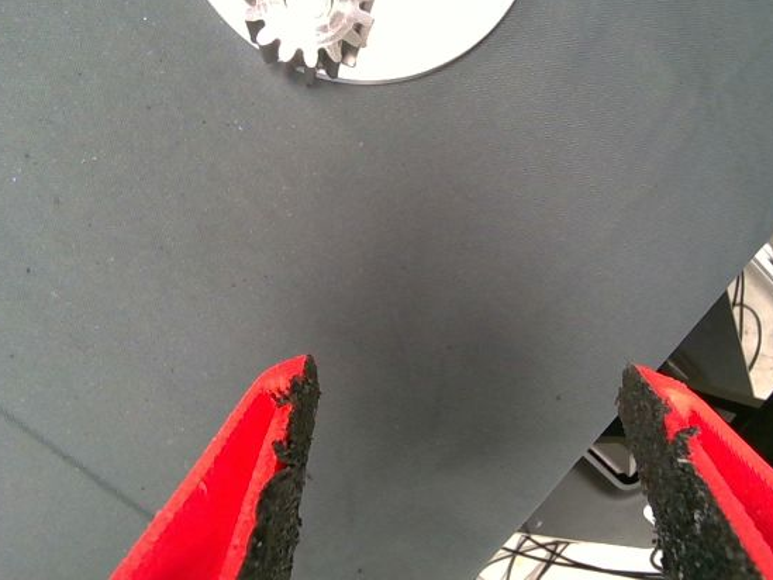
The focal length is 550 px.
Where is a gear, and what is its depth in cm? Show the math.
Location: (307, 13)
Endpoints: (246, 1), (370, 7)
Apparent span = sqrt((370 - 246)^2 + (7 - 1)^2) = 124 px
Real span ≈ 4.2 cm
Depth = focal length * real span / apparent span = 550 * 4.2 / 124 = 18.6 cm
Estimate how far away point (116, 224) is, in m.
0.193
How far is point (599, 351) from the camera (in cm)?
23.4
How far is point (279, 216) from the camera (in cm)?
20.4
